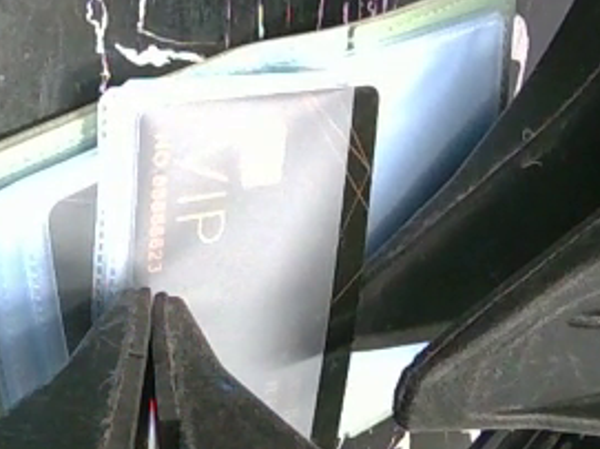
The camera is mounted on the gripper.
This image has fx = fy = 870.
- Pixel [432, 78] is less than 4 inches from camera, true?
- Nope.
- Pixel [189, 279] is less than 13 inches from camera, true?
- Yep.
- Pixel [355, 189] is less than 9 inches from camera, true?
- Yep.
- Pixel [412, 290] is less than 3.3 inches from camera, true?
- Nope.
